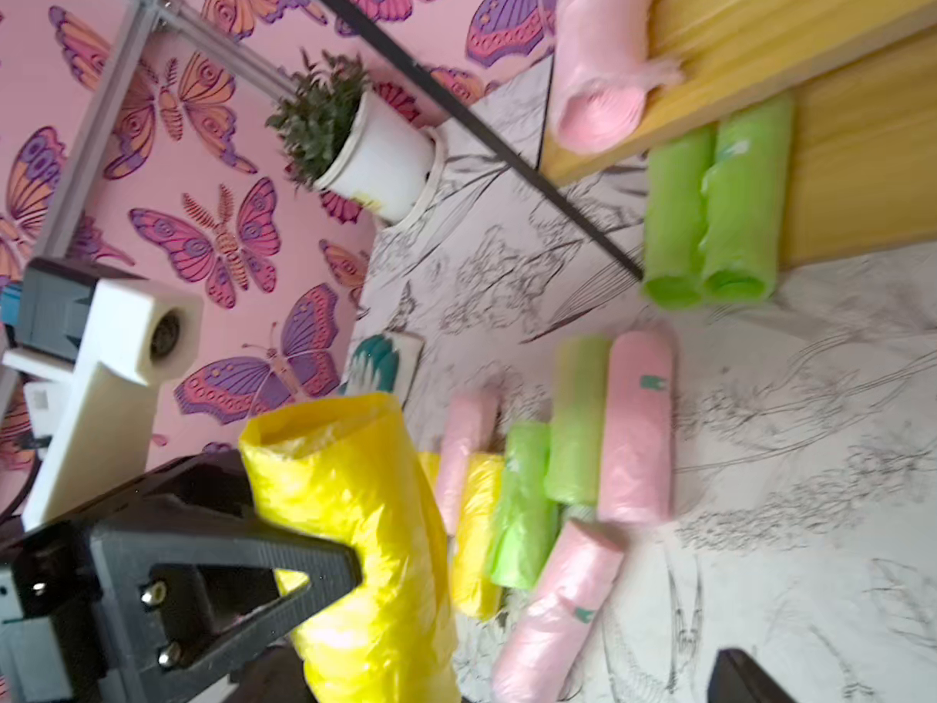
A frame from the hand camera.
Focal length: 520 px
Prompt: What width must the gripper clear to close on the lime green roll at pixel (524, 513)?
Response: 5.1 cm

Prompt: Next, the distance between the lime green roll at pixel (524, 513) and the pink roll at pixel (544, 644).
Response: 9.6 cm

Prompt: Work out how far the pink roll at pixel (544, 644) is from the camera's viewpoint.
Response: 39.0 cm

